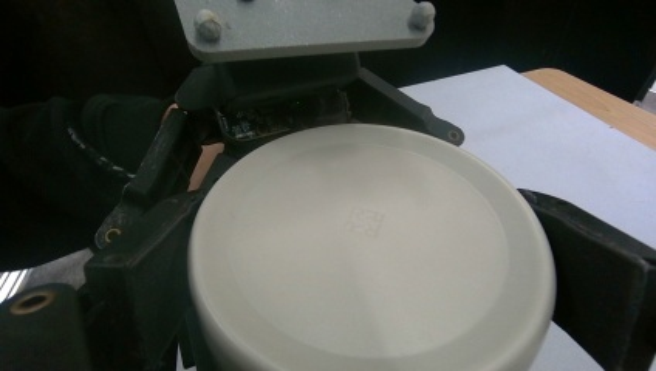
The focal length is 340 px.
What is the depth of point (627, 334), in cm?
6.1
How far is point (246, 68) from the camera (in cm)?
9.6
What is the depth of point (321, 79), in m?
0.104
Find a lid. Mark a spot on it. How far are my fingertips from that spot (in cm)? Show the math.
Where the fingertips would meet: pixel (354, 204), depth ≈ 11.2 cm
Lid: pixel (372, 263), depth ≈ 6.8 cm
Ahead = object depth - fingertip depth = 6.8 - 11.2 = -4.4 cm
Right of the fingertips ≈ 0.0 cm
Down from the fingertips ≈ 0.9 cm
Distance = sqrt(ahead^2 + right^2 + down^2) = sqrt((-4.4)^2 + 0.0^2 + 0.9^2) = 4.5 cm
